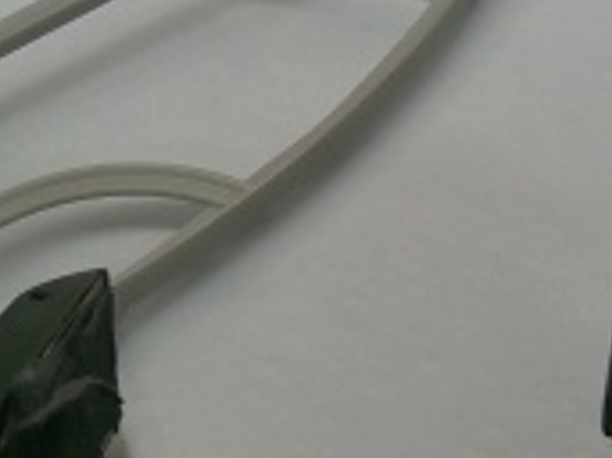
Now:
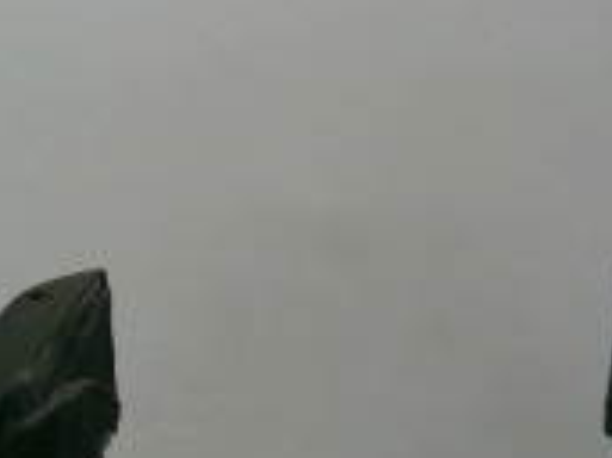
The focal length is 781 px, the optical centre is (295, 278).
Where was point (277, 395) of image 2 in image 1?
[484, 371]
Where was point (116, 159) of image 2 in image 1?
[319, 81]
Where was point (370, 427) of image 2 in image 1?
[587, 426]
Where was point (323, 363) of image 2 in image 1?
[539, 346]
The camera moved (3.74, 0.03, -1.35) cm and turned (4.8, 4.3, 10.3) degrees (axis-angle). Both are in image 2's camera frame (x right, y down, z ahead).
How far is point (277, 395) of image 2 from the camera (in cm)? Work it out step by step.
Same point in image 1: (484, 371)
Lens distortion: small
Corrected for the turn = (484, 371) rotated by (-4.8, -4.3, -10.3) degrees = (444, 406)
Disparity in x = 444 - 277 = 167 px
Pixels from centre = 444 - 295 = 149 px
Depth = (focal length × move right - pixels from centre × move ahead) / disparity = (781 × 3.74 - 149 × (-1.35)) / 167 = (2920.94 - (-201.15)) / 167 = 3122.09 / 167 = 18.7 cm
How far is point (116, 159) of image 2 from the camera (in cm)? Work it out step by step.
Same point in image 1: (319, 81)
Lens distortion: small
Corrected for the turn = (319, 81) rotated by (-4.8, -4.3, -10.3) degrees = (231, 153)
Disparity in x = 231 - 116 = 115 px
Pixels from centre = 231 - 295 = -64 px
Depth = (focal length × move right - pixels from centre × move ahead) / disparity = (781 × 3.74 - (-64) × (-1.35)) / 115 = (2920.94 - 86.4) / 115 = 2834.54 / 115 = 24.6 cm
